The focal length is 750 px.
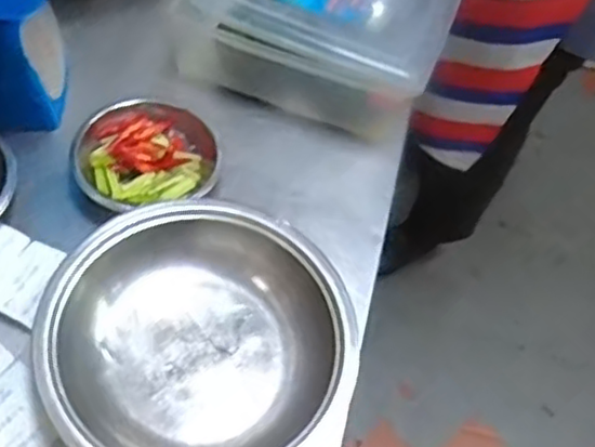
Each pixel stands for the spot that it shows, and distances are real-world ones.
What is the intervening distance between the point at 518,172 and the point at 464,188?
0.382 meters

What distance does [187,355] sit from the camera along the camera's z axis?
66.9 centimetres

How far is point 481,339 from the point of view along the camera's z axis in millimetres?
1563

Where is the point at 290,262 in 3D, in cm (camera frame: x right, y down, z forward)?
(-0.7, 3.5, 67.4)

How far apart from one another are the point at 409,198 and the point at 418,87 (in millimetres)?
746

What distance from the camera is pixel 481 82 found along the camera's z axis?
1093 millimetres

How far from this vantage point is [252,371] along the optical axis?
67.6 centimetres

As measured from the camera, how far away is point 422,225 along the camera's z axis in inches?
60.87

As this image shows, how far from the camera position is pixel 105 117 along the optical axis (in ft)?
2.515

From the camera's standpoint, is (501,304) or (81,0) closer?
(81,0)

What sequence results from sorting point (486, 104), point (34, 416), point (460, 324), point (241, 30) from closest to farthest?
point (34, 416), point (241, 30), point (486, 104), point (460, 324)

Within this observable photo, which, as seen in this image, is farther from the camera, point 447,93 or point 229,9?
point 447,93

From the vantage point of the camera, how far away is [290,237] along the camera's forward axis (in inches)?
26.66

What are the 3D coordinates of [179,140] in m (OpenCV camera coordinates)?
(-0.124, -0.087, 0.775)

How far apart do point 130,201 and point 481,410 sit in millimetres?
968

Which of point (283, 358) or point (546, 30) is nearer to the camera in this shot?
point (283, 358)

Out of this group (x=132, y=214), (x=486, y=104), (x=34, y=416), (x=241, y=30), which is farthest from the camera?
(x=486, y=104)

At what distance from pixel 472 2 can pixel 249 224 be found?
1.761 ft

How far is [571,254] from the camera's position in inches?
67.66

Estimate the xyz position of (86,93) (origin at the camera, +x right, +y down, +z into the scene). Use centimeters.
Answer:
(-27.6, -17.0, 96.2)

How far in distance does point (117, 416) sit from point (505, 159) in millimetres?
963

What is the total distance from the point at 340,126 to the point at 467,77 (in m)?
0.352

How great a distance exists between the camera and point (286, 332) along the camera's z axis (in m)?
0.672
